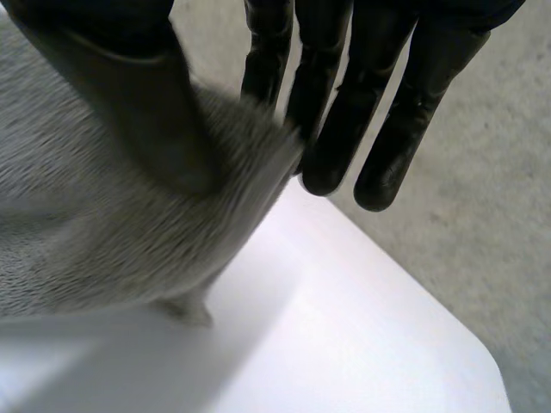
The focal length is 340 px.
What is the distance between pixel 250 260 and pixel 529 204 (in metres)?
0.439

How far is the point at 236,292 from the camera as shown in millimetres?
401

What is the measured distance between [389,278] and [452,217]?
0.483 ft

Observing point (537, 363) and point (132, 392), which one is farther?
point (537, 363)

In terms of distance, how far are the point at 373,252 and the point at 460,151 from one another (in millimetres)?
219

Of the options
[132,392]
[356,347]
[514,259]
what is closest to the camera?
[132,392]

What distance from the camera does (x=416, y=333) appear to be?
51.6 centimetres

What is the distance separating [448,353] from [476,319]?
0.114 metres

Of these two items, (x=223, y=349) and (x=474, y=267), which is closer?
(x=223, y=349)

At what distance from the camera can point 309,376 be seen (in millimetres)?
375

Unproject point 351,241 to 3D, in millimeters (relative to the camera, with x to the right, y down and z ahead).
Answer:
(138, 66, 591)

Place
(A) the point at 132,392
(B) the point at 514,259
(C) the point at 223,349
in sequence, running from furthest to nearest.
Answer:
1. (B) the point at 514,259
2. (C) the point at 223,349
3. (A) the point at 132,392

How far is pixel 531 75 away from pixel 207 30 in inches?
21.96

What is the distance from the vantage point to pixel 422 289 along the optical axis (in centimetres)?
60.6

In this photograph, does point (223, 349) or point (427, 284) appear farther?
point (427, 284)

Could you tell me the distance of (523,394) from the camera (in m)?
0.588

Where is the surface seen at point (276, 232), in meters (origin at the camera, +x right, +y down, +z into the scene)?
(0.006, 0.043, 0.504)

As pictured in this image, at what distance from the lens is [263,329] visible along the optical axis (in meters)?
0.387

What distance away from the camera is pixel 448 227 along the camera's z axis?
1.886 feet

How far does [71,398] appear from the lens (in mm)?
261

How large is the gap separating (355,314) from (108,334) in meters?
0.320

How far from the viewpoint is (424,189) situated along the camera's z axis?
575mm

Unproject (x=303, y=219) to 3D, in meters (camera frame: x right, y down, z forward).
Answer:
(0.051, 0.026, 0.557)
